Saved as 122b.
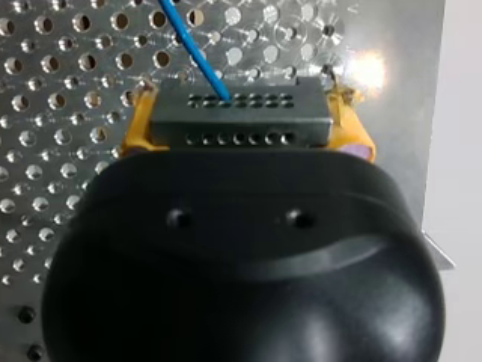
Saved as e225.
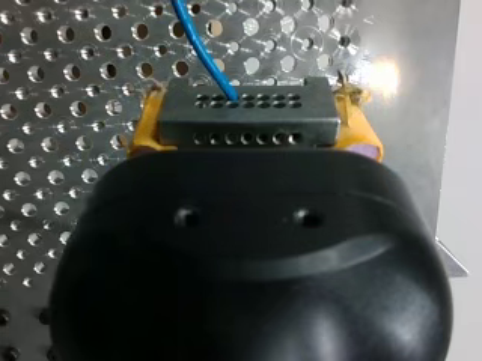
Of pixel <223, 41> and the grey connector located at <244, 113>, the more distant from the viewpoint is pixel <223, 41>.
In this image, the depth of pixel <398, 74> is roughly 26.0 cm.
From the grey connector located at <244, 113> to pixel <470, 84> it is 20.8 cm.
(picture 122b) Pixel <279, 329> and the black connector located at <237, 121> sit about 6.1 cm from each other.
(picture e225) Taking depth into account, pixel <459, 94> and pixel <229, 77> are 13.8 cm apart.
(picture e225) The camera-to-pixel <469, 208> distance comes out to 30.1 cm.
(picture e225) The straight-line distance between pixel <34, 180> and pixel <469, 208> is 27.7 cm.
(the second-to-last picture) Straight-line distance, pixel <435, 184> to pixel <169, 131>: 23.0 cm.
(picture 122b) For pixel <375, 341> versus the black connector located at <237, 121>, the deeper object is the black connector located at <237, 121>.
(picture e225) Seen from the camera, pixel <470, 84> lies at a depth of 27.2 cm.
